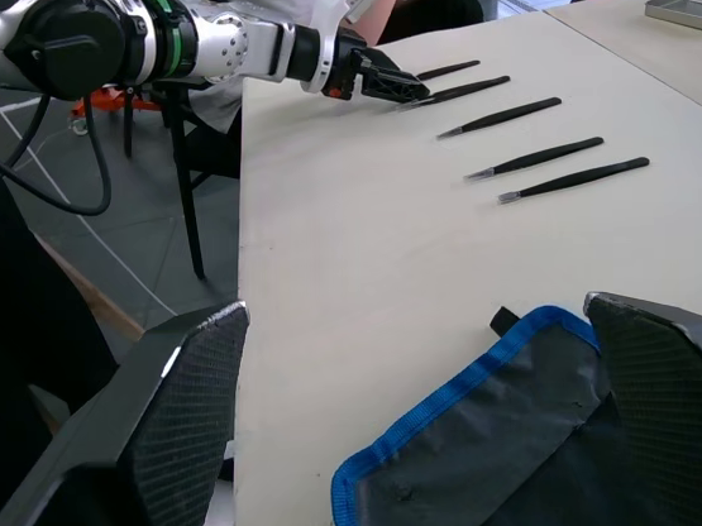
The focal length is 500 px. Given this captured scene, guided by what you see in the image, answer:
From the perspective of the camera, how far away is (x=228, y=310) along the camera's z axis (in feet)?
0.31

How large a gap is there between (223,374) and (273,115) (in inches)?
18.41

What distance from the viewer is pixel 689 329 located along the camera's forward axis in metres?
0.07

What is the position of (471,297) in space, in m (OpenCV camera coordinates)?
(0.070, 0.020, 0.288)

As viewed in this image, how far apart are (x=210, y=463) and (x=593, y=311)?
0.08 meters

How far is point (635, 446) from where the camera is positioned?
0.273ft

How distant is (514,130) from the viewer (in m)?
0.41

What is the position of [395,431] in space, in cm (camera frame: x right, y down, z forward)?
(2.0, 7.5, 21.7)

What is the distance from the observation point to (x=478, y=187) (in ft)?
1.19

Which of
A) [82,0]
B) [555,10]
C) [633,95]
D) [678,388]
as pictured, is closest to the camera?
[678,388]

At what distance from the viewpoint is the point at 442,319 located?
28.2 cm

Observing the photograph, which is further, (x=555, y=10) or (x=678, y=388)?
(x=555, y=10)

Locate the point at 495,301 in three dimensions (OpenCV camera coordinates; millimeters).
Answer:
(83, 22, 283)

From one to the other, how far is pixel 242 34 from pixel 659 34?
416 mm

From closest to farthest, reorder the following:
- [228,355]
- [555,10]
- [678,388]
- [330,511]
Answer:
[678,388] → [228,355] → [330,511] → [555,10]

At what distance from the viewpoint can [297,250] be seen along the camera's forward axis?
1.137 feet

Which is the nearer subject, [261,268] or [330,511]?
[330,511]

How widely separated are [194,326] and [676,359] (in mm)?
73

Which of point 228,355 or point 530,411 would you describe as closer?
point 228,355

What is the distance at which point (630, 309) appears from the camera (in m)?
0.08

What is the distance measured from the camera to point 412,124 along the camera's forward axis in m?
0.45

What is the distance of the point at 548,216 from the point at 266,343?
7.84 inches

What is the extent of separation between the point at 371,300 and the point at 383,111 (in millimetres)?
250
